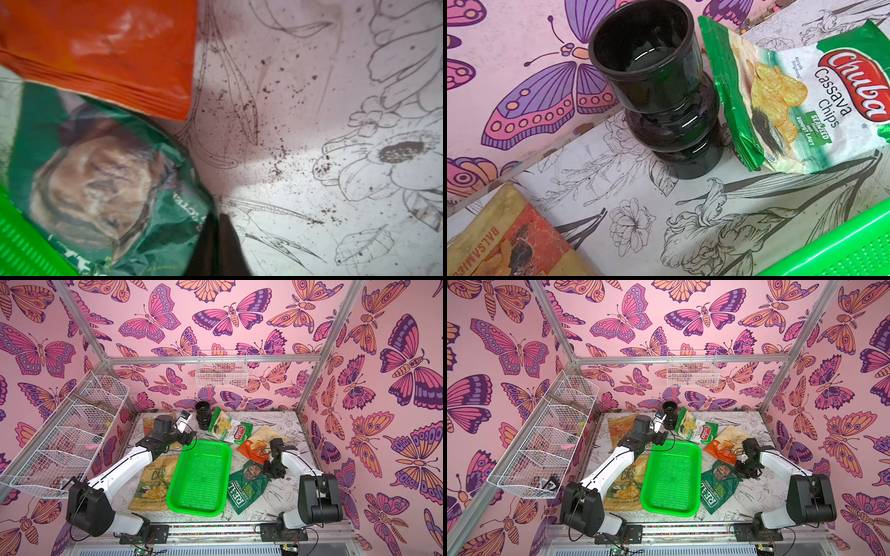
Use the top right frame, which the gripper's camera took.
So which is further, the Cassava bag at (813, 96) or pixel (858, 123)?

The Cassava bag at (813, 96) is more distant.

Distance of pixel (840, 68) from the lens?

The depth is 36.8 cm.

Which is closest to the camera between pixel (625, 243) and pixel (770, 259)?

It's pixel (770, 259).

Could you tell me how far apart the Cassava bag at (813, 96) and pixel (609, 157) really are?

I get 29.1 cm.

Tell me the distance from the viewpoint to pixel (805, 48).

It's roughly 41.4 cm from the lens.

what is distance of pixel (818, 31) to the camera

Approximately 42.8 cm.

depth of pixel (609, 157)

Roughly 43.0 cm.

